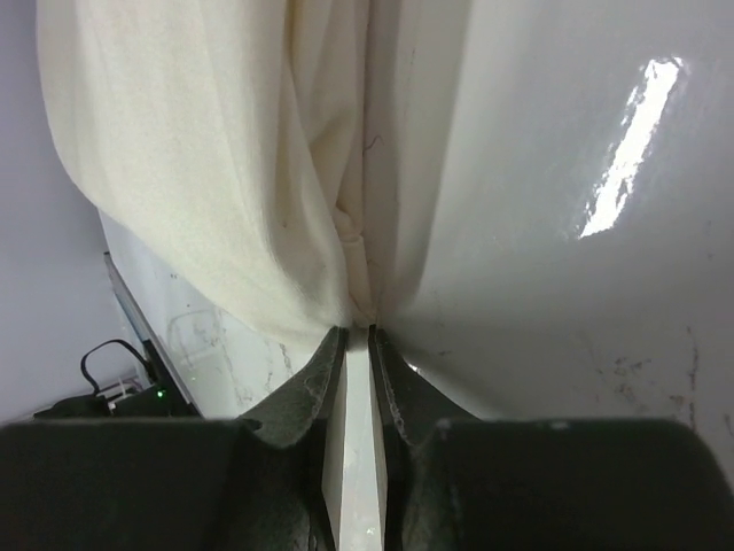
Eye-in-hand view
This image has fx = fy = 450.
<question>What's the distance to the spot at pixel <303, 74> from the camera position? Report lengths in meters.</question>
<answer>0.109</answer>
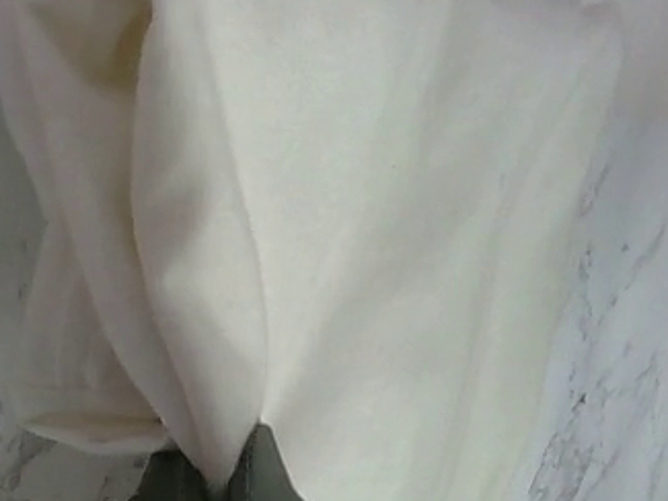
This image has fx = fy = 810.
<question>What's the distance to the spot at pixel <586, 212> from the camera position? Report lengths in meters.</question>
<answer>0.360</answer>
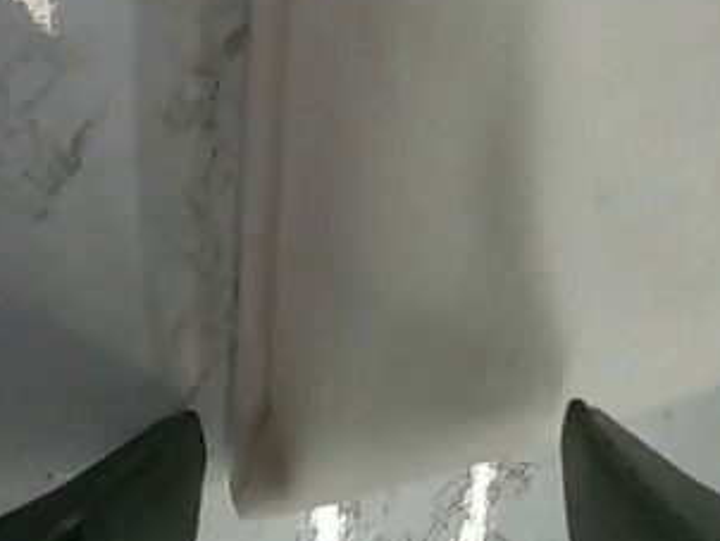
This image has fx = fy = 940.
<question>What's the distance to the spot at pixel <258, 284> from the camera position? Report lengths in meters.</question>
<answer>0.149</answer>
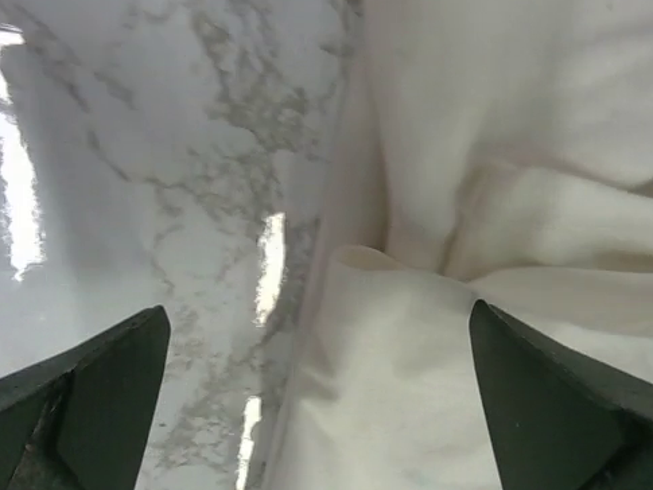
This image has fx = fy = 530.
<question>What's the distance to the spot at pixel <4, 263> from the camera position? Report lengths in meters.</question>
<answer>0.151</answer>
